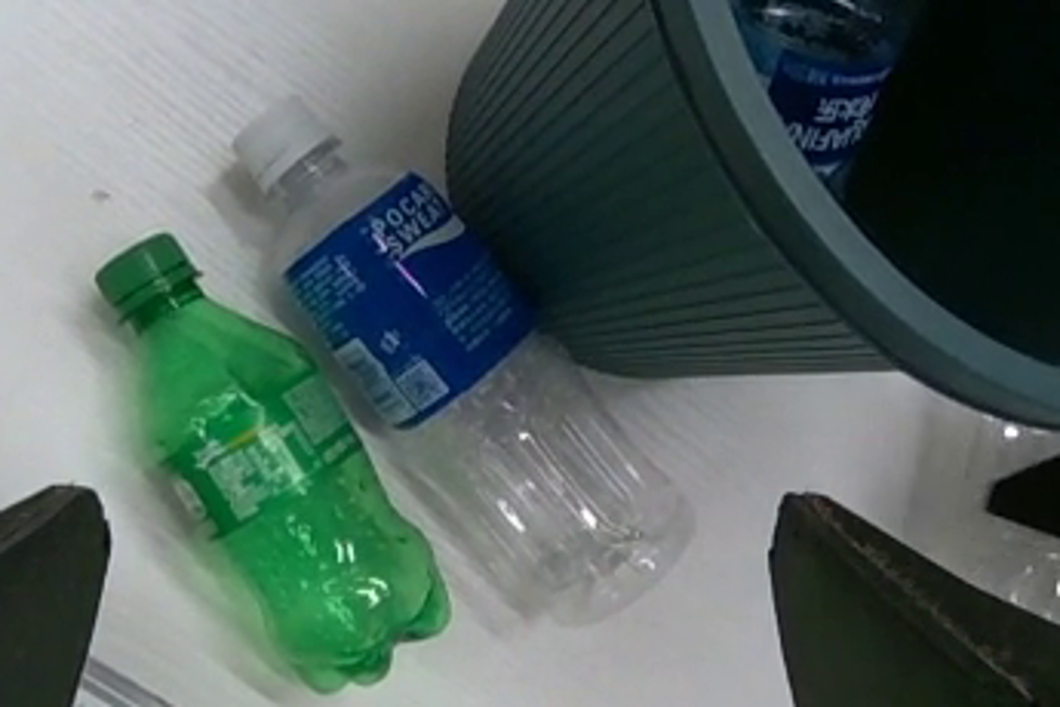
Q1. Tell me how far into the scene the green bottle at pixel (247, 428) sits, measured from the camera. [m]
A1. approximately 0.381 m

Q2. 0.03 m wide hole, the green bottle at pixel (247, 428) pass or not
True or false?
A2. false

Q3. So how long's the green bottle at pixel (247, 428) in m?
A3. approximately 0.157 m

